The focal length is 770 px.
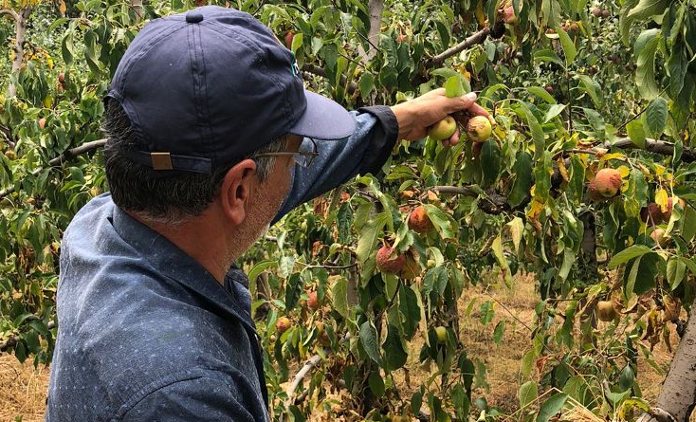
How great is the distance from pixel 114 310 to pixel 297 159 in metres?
0.38

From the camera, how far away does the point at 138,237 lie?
3.64 ft

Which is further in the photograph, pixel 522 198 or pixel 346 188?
pixel 346 188

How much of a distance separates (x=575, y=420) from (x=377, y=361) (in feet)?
1.91

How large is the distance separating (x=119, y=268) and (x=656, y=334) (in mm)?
1648

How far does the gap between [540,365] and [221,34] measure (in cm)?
161

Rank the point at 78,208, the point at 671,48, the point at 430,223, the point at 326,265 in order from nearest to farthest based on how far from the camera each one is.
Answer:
1. the point at 671,48
2. the point at 430,223
3. the point at 326,265
4. the point at 78,208

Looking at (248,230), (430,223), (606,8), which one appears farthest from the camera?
(606,8)

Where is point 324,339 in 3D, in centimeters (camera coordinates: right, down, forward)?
(-7, 38, 229)

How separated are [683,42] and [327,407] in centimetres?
150

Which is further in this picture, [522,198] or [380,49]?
[380,49]

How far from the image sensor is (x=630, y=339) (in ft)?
7.63

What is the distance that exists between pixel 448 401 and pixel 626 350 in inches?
22.5

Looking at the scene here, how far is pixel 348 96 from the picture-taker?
102 inches

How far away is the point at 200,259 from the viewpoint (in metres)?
1.12

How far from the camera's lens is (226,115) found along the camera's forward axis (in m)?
1.07

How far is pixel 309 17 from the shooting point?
269 cm

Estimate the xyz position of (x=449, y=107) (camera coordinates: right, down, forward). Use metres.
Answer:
(0.21, -0.21, 1.59)

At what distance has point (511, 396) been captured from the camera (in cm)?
524

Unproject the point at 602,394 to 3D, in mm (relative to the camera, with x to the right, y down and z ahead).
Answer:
(603, 435, 1832)

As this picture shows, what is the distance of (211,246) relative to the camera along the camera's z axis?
44.7 inches

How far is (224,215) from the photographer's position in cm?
113
